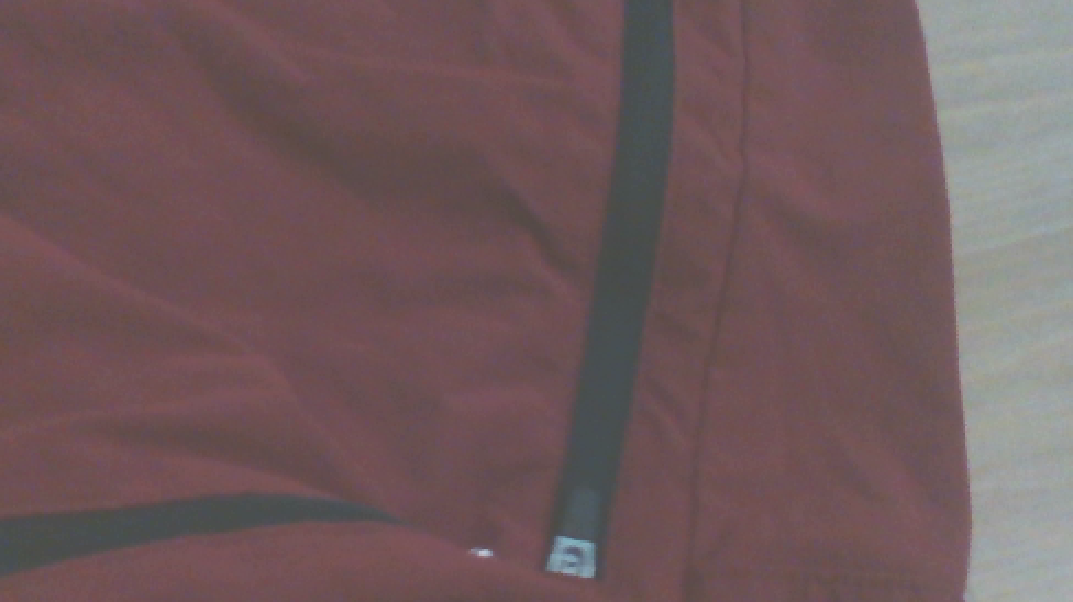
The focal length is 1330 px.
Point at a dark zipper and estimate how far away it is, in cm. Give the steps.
Location: (647, 31)
Edge pixels: (601, 241), (656, 249)
Size in pixels = √((656 − 601)² + (249 − 241)²) = 56 px
Physical size ≈ 1.0 cm
Depth = focal length × physical size / size in pixels = 1330 × 1.0 / 56 = 23.8 cm
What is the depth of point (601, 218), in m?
0.248
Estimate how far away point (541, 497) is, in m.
0.232
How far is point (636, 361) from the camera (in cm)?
24.2
